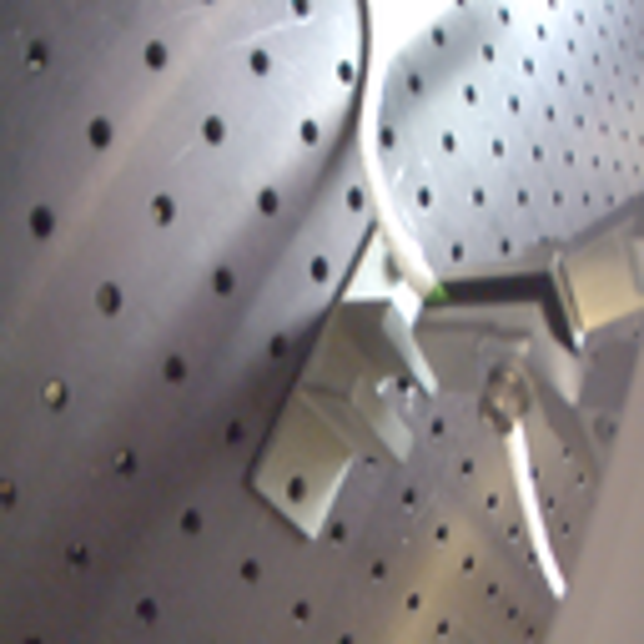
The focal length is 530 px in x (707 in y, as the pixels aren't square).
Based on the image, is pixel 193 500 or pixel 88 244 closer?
pixel 88 244

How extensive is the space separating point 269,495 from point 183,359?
0.04 meters

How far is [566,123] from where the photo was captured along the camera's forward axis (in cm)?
27.3

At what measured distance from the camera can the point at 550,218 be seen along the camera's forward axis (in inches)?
10.37

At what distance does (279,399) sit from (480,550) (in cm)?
12.6

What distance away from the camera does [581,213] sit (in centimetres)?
28.2

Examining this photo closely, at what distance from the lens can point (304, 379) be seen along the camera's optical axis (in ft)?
0.57

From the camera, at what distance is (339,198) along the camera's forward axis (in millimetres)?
184

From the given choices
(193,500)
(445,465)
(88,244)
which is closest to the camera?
(88,244)

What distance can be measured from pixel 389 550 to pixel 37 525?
131 mm

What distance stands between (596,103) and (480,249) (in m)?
0.15

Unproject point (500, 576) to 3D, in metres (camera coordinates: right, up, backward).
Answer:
(0.088, -0.095, -0.247)

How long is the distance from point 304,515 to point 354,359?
0.04 meters

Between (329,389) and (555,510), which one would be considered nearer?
(329,389)

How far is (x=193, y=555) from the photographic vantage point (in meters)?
0.16

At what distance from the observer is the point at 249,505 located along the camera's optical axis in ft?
0.55

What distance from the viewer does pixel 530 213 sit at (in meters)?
0.25

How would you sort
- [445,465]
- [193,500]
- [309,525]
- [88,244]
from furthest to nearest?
[445,465]
[309,525]
[193,500]
[88,244]

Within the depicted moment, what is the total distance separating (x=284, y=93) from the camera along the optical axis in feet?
0.56

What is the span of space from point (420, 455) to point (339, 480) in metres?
0.04

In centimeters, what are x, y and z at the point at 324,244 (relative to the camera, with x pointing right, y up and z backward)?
(-0.1, 2.1, -18.1)

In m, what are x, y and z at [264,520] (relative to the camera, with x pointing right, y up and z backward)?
(-0.021, -0.048, -0.170)

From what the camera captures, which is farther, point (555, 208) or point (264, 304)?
point (555, 208)
